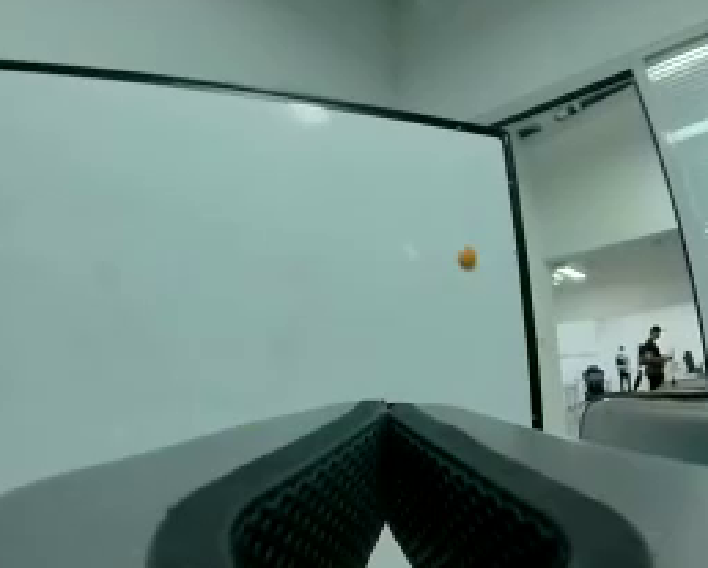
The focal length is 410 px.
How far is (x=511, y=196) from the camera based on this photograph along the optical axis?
667mm

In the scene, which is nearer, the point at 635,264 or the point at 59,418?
the point at 59,418

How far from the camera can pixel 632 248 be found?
6.603 feet

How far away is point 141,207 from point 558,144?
2323 millimetres

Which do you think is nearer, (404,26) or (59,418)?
(59,418)

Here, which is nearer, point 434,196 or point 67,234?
point 67,234

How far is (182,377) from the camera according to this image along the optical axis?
494 mm

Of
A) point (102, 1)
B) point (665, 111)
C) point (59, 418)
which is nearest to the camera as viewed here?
point (59, 418)

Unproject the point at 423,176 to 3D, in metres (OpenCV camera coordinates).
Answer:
(0.111, -0.168, 0.632)

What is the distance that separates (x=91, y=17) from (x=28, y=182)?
101.0cm

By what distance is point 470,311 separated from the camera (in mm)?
602

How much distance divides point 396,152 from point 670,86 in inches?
54.48

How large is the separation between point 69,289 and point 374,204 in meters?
0.43

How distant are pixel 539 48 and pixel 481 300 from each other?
1.69 meters

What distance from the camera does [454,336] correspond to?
1.930 feet

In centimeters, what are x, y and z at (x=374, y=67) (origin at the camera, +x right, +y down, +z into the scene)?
(10.9, -124.0, 215.2)

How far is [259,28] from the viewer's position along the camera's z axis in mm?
1583

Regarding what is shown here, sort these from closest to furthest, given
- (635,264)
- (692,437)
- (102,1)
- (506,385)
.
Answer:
(692,437) → (506,385) → (102,1) → (635,264)

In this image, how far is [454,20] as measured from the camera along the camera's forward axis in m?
2.01

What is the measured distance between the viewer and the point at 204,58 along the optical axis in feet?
4.54

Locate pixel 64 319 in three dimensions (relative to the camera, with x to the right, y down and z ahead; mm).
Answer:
(-359, 56, 471)

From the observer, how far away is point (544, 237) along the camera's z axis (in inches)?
88.68

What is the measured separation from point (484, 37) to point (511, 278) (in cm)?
183.8
